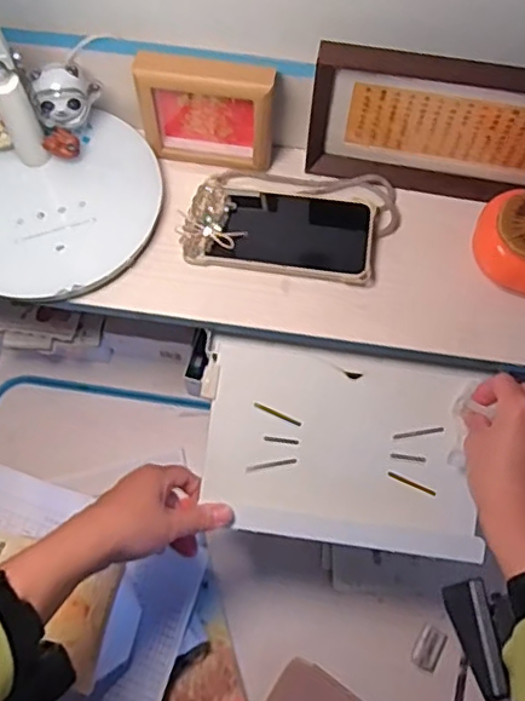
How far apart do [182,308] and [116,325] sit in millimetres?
189

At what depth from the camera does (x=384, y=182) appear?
622 millimetres

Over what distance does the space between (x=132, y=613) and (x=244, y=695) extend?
135 mm

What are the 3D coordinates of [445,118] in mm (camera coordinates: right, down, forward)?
(157, -199, 558)

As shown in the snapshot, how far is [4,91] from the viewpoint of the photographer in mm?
522

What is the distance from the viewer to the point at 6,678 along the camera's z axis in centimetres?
41.9

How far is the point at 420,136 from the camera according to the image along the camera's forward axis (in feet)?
1.899

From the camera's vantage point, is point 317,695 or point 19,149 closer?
point 19,149

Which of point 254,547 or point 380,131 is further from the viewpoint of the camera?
point 254,547

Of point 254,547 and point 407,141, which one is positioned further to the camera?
point 254,547

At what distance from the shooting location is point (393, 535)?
595 mm

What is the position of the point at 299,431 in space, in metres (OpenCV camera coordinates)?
(0.032, 0.068, 0.596)

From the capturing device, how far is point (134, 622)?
65.0 centimetres

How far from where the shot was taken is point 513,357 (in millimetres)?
570

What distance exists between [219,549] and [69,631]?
173 millimetres

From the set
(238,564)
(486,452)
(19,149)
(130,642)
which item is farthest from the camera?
(238,564)

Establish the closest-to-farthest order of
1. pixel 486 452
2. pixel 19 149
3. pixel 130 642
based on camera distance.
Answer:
1. pixel 486 452
2. pixel 19 149
3. pixel 130 642

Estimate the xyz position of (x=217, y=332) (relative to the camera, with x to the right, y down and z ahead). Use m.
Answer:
(-0.040, -0.017, 0.597)

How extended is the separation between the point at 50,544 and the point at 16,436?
0.347 meters

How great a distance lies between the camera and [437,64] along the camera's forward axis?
1.693 feet

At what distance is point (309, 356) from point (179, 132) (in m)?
0.251

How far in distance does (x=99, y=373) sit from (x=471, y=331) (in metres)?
0.440

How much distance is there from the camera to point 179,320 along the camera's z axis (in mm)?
591
